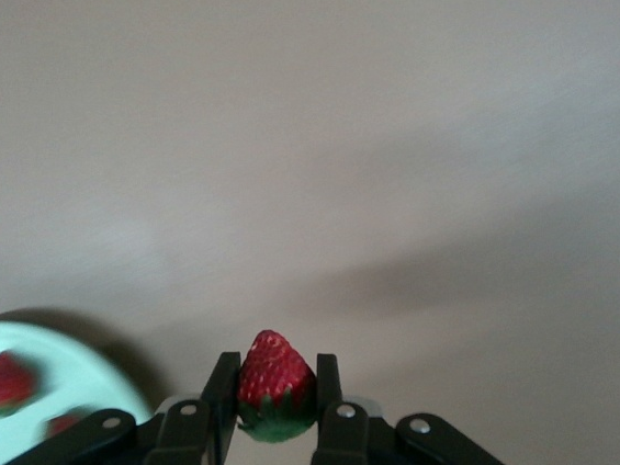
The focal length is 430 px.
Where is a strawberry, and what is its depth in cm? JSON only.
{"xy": [277, 381], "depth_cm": 13.9}
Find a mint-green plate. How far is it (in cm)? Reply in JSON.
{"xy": [77, 378], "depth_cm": 27.2}
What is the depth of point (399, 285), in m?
0.270
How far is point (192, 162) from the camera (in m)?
0.268
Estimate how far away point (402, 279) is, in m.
0.270
